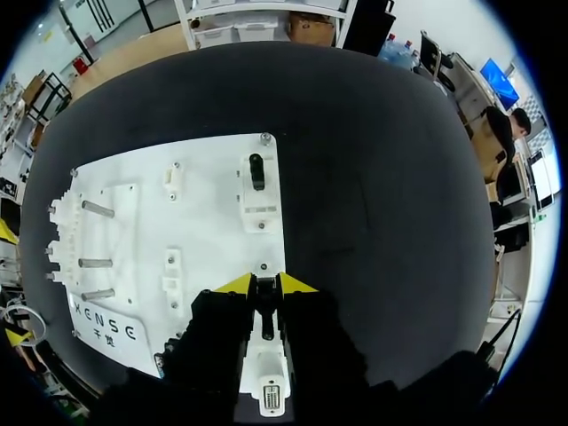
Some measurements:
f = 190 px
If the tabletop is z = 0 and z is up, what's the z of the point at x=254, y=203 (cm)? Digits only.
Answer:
2.4
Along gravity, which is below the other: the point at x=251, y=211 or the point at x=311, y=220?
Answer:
point at x=311, y=220
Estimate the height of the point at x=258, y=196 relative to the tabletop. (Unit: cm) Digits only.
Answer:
2.5
